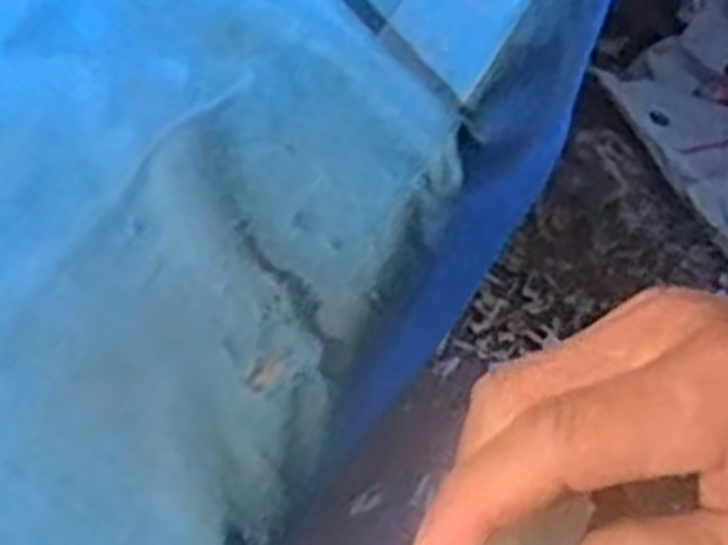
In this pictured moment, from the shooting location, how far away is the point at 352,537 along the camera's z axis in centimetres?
98.3

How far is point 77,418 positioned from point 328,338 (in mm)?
85

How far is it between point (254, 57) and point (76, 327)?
11.5 cm

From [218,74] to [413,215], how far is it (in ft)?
0.290

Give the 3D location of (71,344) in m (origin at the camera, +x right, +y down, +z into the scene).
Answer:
(-0.097, 0.023, 0.385)

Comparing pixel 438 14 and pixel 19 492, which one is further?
pixel 438 14

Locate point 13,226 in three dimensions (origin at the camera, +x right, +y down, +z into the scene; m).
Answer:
(-0.121, -0.016, 0.395)

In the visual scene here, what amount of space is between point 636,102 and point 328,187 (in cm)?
65.4

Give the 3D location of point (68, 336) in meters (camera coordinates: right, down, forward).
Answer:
(-0.099, 0.021, 0.386)

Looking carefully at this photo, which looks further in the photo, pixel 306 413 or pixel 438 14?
pixel 438 14

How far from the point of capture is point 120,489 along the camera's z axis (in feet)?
1.219

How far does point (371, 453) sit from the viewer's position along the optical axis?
0.985 meters

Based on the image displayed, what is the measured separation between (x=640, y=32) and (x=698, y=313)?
2.932 ft

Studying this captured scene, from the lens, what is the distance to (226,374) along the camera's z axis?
0.382 meters

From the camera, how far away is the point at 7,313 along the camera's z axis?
0.388 metres

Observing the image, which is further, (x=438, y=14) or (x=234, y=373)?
(x=438, y=14)

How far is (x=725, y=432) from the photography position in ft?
0.855

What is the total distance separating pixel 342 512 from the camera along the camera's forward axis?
98.7 centimetres

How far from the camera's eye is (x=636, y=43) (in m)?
1.118

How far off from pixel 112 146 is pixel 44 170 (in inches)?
0.97

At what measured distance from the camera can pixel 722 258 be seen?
3.246ft
